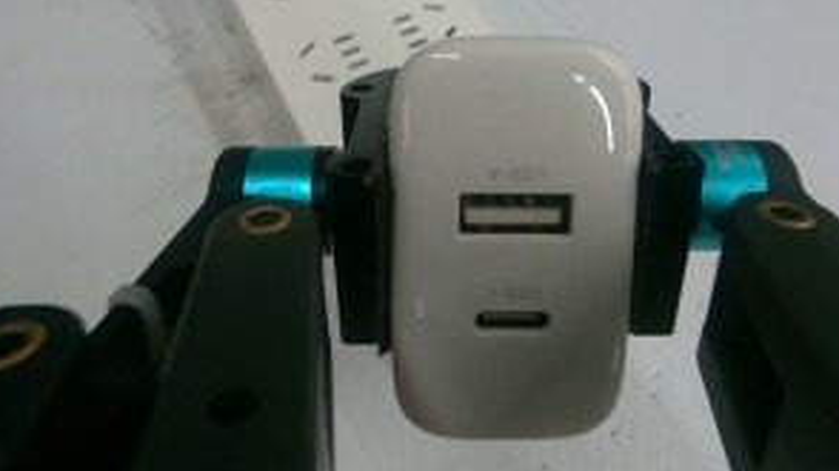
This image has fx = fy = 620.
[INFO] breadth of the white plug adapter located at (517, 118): 0.03 m
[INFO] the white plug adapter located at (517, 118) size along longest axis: 0.06 m
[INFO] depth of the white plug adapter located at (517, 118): 0.09 m
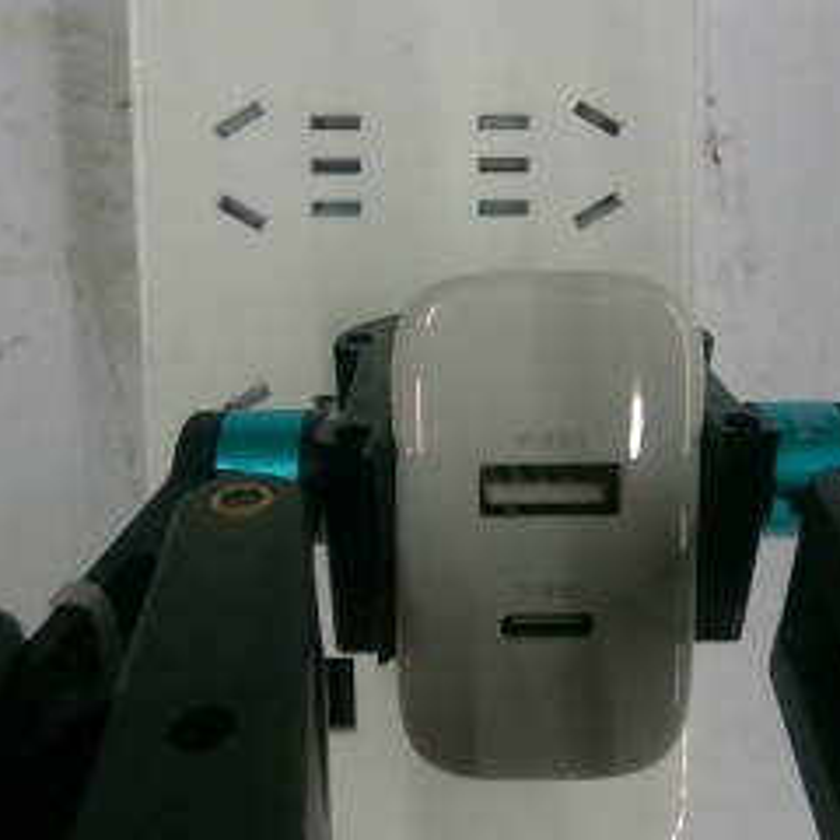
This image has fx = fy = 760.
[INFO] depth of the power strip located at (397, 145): 0.11 m
